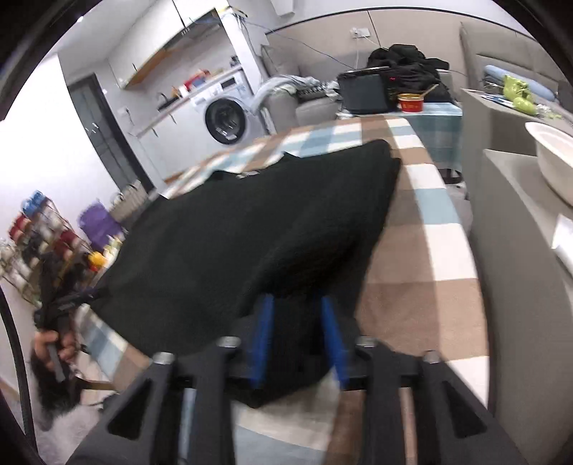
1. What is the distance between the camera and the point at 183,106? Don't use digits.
One thousand eight hundred seventy-five millimetres.
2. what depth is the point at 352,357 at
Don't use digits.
Seventy-three millimetres.
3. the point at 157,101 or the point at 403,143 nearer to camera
The point at 403,143.
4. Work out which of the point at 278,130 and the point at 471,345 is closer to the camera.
The point at 471,345.
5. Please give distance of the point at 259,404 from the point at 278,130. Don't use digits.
One thousand eight hundred twenty-six millimetres.
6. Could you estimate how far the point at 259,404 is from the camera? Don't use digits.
One hundred twenty-four millimetres.
